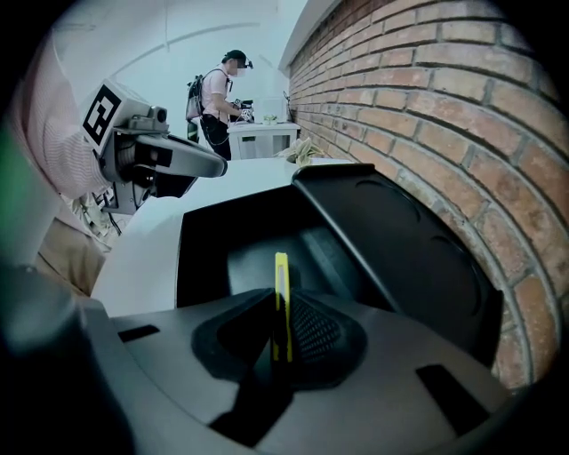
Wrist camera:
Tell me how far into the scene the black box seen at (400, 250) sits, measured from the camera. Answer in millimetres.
84 mm.
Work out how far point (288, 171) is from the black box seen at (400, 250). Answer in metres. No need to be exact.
0.25 m.
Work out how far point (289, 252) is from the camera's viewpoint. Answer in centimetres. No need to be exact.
16 cm.
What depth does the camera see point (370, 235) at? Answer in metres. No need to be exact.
0.09 m.
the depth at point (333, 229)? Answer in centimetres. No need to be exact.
10 cm.
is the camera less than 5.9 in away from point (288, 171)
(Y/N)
N.
